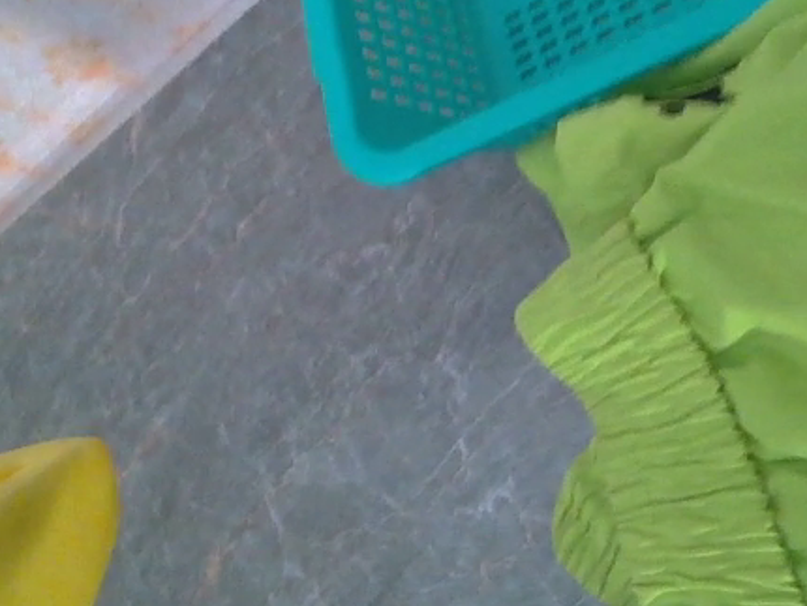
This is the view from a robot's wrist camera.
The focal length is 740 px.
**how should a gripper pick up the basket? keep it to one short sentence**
pinch it firmly by the rim and lift it slowly so it stays level.

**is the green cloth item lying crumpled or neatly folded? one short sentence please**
it's lying crumpled and bunched up.

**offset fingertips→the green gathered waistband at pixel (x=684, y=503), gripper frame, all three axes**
5.3 centimetres to the right / 8.7 centimetres down / 7.2 centimetres forward

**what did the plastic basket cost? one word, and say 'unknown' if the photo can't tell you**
unknown

